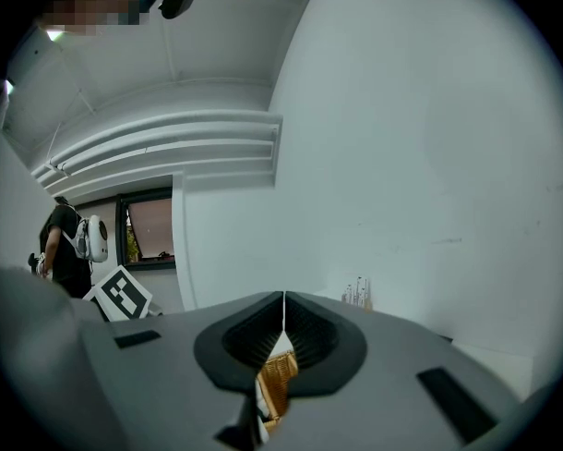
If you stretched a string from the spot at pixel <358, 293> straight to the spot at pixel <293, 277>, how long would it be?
0.69 m
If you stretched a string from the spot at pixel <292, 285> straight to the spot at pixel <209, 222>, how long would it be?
0.89 m
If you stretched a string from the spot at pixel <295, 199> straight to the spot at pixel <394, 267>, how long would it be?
0.71 m
